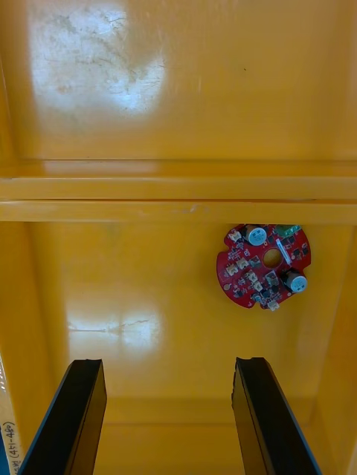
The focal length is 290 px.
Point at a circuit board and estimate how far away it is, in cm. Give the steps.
Position in the image: (263, 266)
Endpoints: (216, 266), (305, 268)
Size in pixels = sqrt((305 - 216)**2 + (268 - 266)**2) = 89 px
True size ~ 8.6 cm
Distance = focal length * true size / size in pixels = 290 * 8.6 / 89 = 28.0 cm
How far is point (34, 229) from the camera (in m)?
0.265
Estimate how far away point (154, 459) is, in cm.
32.3
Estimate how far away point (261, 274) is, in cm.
26.8
